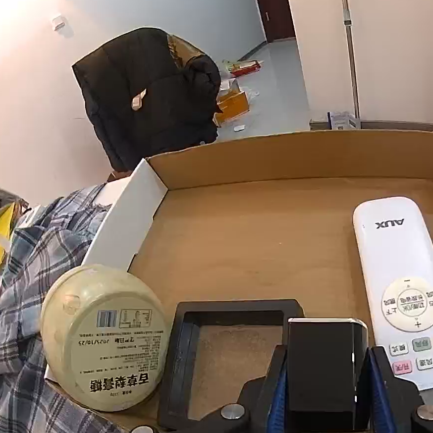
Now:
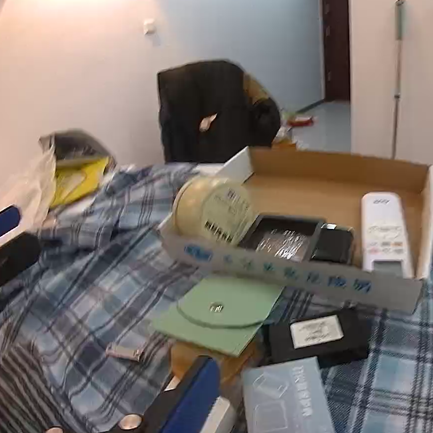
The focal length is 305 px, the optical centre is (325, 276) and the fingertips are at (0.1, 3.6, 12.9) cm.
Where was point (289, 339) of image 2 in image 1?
out of view
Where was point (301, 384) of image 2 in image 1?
out of view
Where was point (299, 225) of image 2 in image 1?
[253, 315]
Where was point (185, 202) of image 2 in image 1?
[48, 332]
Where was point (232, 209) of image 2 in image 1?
[121, 336]
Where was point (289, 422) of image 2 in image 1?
out of view
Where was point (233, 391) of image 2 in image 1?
out of view
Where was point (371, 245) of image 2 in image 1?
[396, 350]
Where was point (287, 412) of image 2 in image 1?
out of view
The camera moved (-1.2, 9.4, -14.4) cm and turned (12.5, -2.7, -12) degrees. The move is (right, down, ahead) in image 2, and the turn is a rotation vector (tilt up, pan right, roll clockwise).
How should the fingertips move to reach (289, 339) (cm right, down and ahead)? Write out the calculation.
Same point in image 1: out of view, so can't triangulate
Depth ≈ 19.4 cm
Right of the camera = (x - centre x) * depth / focal length = (289 - 325) * 19.4 / 305 = -2.3 cm
Down from the camera = (y - centre y) * depth / focal length = (339 - 276) * 19.4 / 305 = 4.0 cm
Offset = (right, down, depth) - fingertips = (-2.3, 4.0, 19.4) - (0.1, 3.6, 12.9) = (-2.4, 0.4, 6.5) cm
Would the fingertips close on that exact spot? no
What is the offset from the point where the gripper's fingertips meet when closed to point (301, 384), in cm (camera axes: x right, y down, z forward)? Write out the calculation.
Same point in image 1: out of view, so can't triangulate
Depth ≈ 16.7 cm
Right of the camera ≈ -1.4 cm
Down from the camera ≈ 6.2 cm
Offset = (right, down, depth) - fingertips = (-1.4, 6.2, 16.7) - (0.1, 3.6, 12.9) = (-1.5, 2.6, 3.8) cm
Would the fingertips close on that exact spot? no
